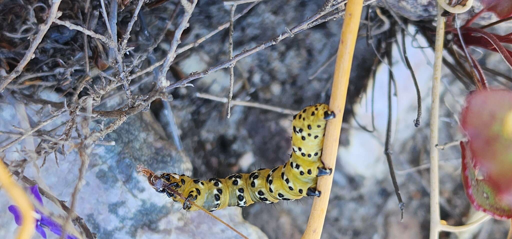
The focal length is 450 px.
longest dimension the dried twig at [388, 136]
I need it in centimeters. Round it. 3 centimeters.
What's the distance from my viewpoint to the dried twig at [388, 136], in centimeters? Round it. 8 centimeters.
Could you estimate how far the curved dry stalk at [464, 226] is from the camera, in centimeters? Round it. 7 centimeters.
